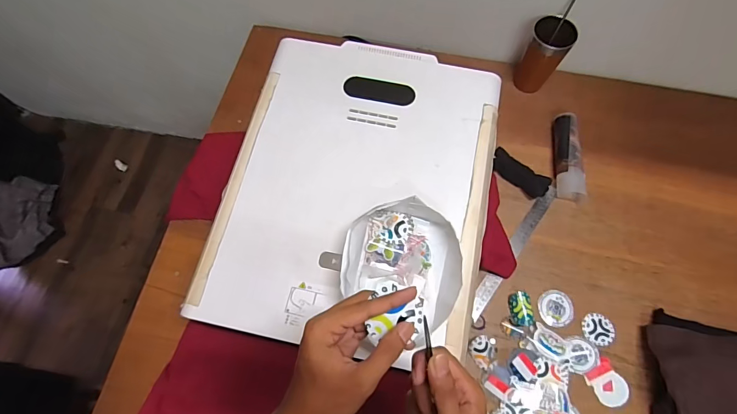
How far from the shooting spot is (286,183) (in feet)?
1.957

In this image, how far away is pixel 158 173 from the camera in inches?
67.56

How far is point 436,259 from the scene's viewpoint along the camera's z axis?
21.68 inches

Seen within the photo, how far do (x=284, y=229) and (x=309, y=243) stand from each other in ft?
0.144

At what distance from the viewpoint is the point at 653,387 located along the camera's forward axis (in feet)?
2.080

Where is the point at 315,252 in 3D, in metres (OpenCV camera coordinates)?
(-0.078, 0.067, 0.563)

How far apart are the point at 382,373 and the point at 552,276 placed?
1.677ft

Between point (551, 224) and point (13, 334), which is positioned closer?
point (551, 224)

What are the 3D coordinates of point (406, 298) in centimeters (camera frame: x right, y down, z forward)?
(3.4, 8.2, 33.9)

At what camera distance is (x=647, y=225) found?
74.2cm

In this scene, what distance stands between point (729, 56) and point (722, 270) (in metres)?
0.524

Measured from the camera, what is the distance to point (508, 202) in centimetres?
75.1

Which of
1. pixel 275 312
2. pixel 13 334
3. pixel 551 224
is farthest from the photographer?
pixel 13 334

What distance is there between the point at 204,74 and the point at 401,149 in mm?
1879

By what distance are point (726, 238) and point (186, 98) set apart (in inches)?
88.37

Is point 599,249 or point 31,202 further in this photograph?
point 31,202

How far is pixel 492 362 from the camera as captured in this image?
2.136ft

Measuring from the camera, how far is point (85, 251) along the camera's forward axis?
1.541 meters

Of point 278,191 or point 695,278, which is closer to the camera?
point 278,191

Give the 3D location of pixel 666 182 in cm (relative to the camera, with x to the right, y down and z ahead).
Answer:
(60.2, -5.1, 77.4)

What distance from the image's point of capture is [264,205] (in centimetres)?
58.5

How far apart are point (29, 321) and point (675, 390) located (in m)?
2.012

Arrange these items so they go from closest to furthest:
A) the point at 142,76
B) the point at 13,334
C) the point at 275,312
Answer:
the point at 275,312 < the point at 13,334 < the point at 142,76
